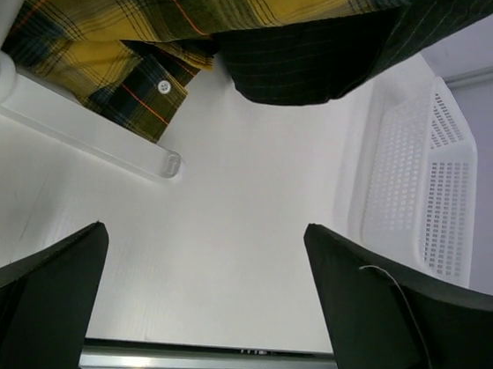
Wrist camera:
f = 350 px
**Question:** Current distance from fingertips to the plaid shirt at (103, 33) in inches?
**Answer:** About 7 inches.

**Question:** right shift needed to reach the white button? Answer yes or no.
**Answer:** No.

**Question:** tcp to the white button along the approach axis, how far
Use inches.
**Answer:** About 8 inches.

